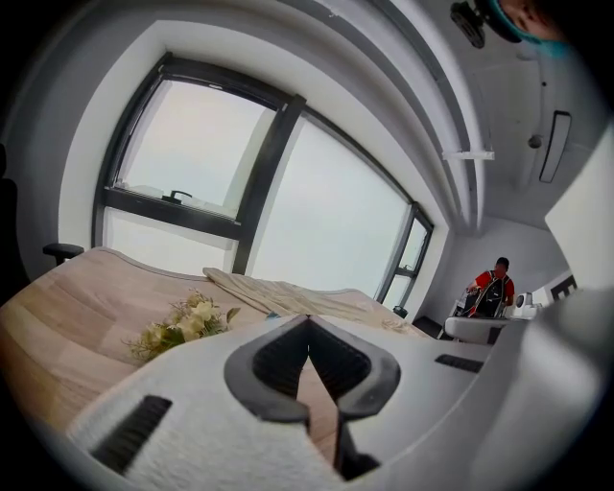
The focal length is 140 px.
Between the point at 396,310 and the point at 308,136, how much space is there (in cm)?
236.1

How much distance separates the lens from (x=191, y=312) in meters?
0.221

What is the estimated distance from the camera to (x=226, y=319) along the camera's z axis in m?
0.283

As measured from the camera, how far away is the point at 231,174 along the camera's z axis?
726mm

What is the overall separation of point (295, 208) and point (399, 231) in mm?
1401

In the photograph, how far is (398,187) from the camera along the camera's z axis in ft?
4.312

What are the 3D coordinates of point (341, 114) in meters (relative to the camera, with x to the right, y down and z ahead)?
(0.218, -0.829, 0.728)

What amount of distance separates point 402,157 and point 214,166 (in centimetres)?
128.7

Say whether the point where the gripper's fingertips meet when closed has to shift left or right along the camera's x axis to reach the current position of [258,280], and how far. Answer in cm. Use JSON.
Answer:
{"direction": "left", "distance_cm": 20.8}

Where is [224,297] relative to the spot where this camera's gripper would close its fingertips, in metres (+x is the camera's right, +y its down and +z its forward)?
(-0.266, 0.116, 0.295)

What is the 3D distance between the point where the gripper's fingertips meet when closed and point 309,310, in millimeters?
435

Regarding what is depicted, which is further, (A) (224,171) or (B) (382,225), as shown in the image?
(B) (382,225)

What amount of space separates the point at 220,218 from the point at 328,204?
738 millimetres

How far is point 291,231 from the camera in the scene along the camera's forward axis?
0.975 meters

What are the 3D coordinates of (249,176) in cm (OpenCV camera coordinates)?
(-30.3, -35.8, 70.0)

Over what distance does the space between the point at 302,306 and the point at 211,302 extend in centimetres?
30.9

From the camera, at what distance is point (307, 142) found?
2.844ft

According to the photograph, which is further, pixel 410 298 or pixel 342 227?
pixel 410 298

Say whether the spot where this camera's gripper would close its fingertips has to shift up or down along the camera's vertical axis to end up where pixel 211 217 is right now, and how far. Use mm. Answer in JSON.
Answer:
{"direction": "up", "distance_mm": 197}

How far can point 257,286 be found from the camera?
52.1cm

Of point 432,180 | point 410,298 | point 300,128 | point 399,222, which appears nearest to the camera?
point 300,128

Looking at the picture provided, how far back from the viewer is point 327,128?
2.778 ft

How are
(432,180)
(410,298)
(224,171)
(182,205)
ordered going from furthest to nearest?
(410,298) > (432,180) > (224,171) > (182,205)

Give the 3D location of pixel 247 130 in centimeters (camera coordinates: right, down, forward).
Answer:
(-34.5, -66.4, 68.5)

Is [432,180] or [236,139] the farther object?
[432,180]

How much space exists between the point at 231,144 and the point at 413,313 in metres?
3.043

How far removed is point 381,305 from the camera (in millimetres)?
743
